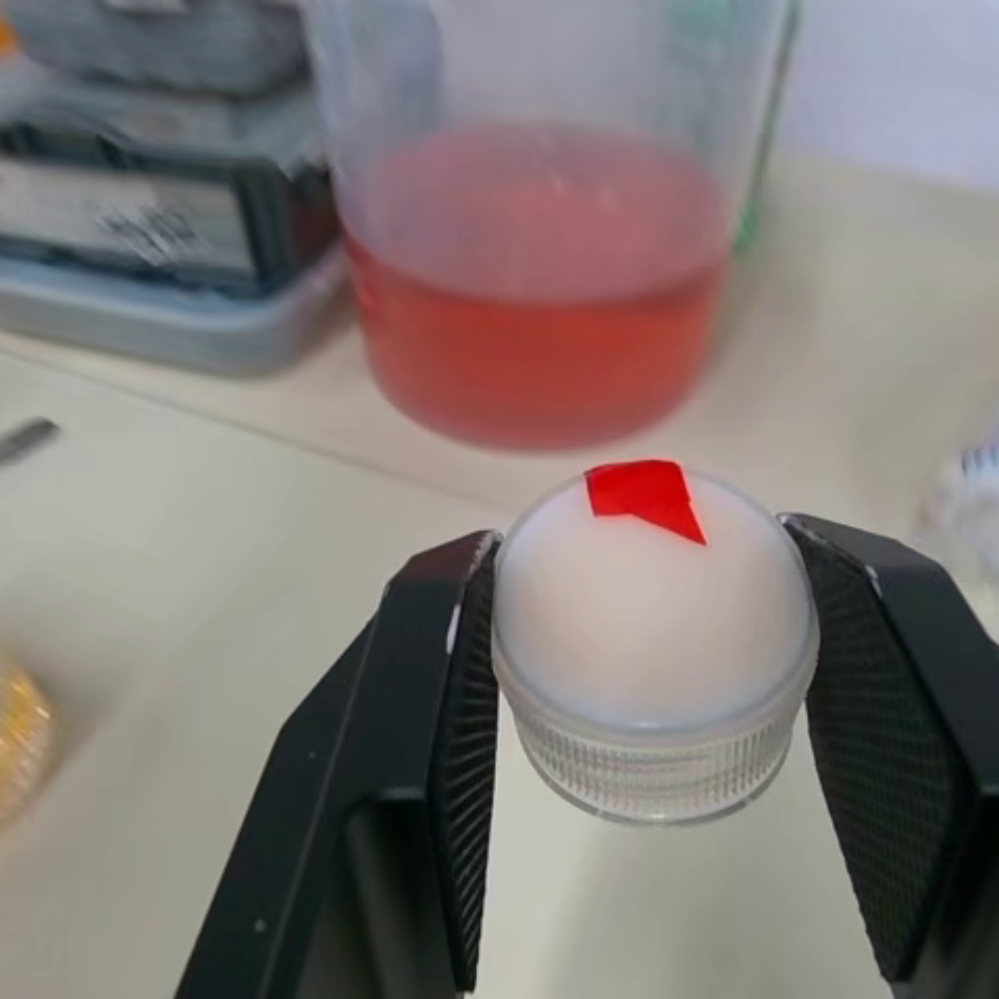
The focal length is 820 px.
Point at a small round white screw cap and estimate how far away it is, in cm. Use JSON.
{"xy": [650, 635], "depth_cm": 8.0}
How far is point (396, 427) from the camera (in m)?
0.346
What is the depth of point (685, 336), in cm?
33.0
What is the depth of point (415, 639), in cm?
7.0
